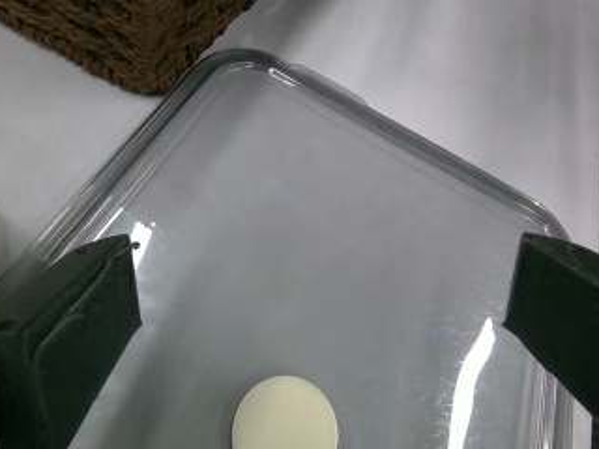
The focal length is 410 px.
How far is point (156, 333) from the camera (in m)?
0.14
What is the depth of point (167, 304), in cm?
14.2
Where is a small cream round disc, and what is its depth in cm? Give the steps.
Location: (283, 420)
Endpoints: (236, 412), (332, 412)
Size in pixels = 332 − 236 = 96 px
Physical size ≈ 3.2 cm
Depth = focal length × physical size / size in pixels = 410 × 3.2 / 96 = 13.7 cm
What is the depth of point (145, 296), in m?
0.14
